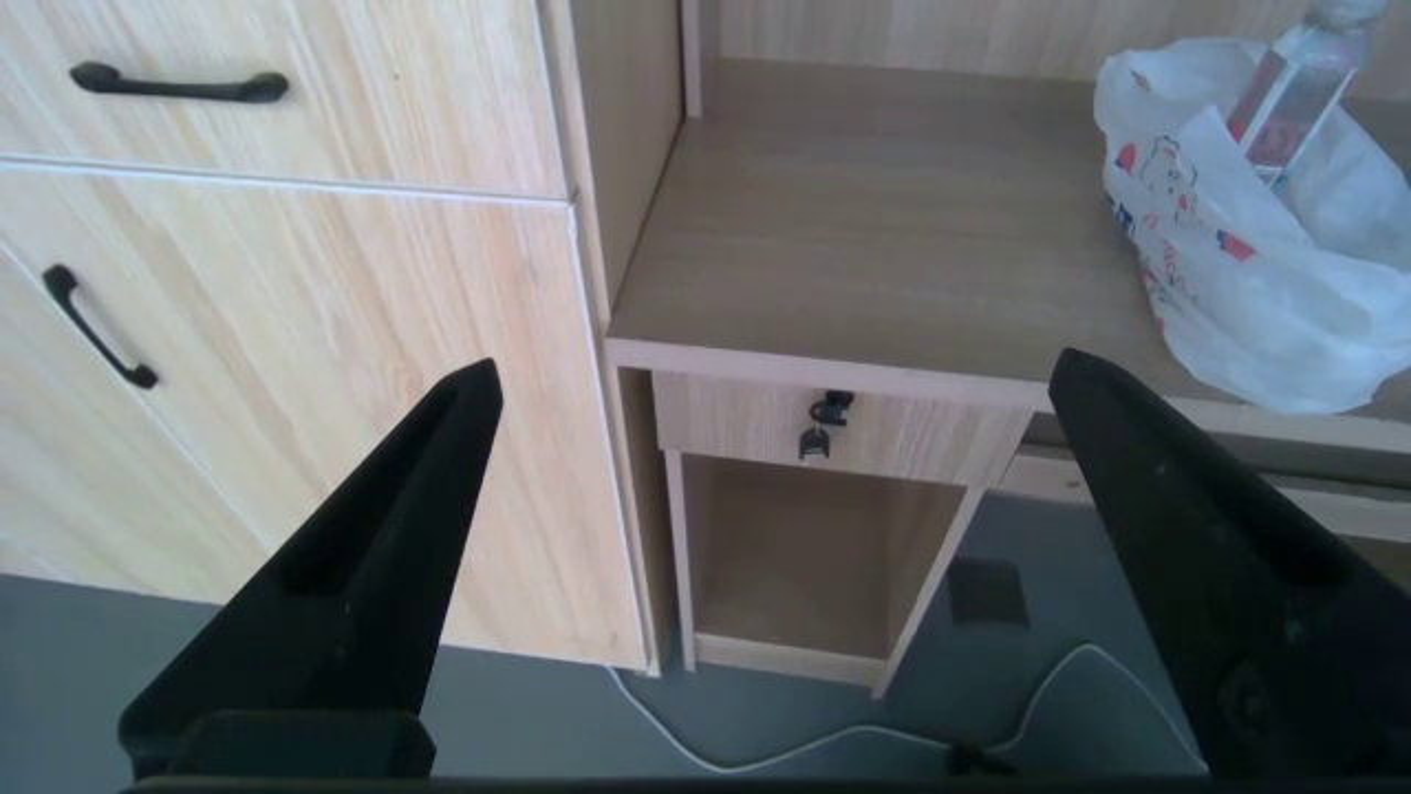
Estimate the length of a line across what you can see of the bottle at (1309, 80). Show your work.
True size ≈ 5.6 cm
Edge pixels: (1269, 52), (1336, 98)
Size in pixels = sqrt((1336 - 1269)^2 + (98 - 52)^2) = 81 px
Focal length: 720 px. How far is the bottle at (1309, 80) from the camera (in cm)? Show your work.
Depth = focal length * true size / size in pixels = 720 * 5.6 / 81 = 49.8 cm
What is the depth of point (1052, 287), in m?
0.556
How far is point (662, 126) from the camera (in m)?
0.627
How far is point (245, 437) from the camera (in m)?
0.674
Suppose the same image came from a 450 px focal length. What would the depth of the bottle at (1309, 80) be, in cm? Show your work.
Depth = focal length * true size / size in pixels = 450 * 5.6 / 81 = 31.1 cm
